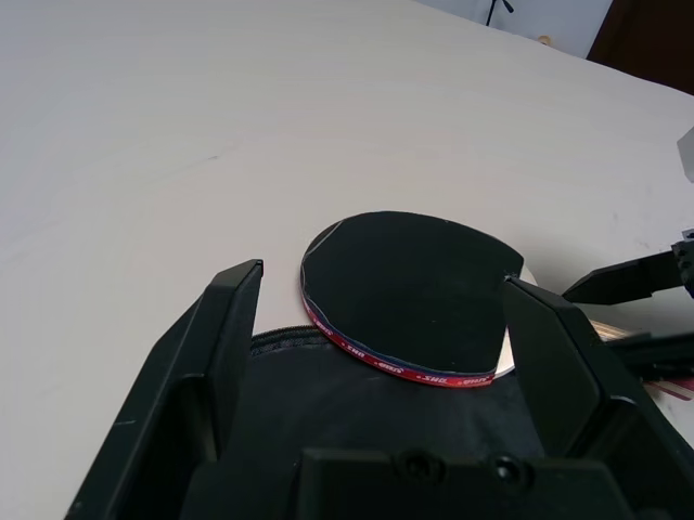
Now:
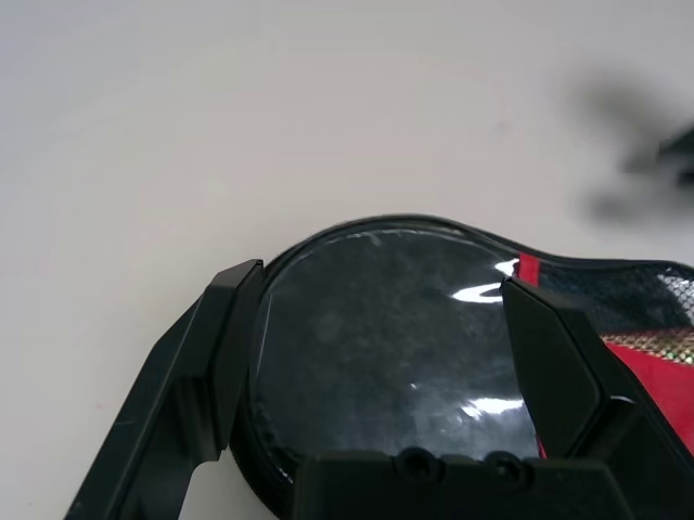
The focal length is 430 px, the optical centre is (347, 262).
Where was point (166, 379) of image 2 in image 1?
on the gripper
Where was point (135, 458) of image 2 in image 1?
on the gripper
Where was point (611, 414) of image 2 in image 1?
on the gripper
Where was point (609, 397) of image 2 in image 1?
on the gripper
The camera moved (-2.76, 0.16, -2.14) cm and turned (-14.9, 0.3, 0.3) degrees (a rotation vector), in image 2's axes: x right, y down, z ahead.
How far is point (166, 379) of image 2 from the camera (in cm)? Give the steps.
Same point in image 1: it moves with the camera, so can't triangulate
Estimated depth ≈ 7.5 cm
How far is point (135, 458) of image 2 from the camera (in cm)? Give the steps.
Same point in image 1: it moves with the camera, so can't triangulate
Estimated depth ≈ 6.3 cm
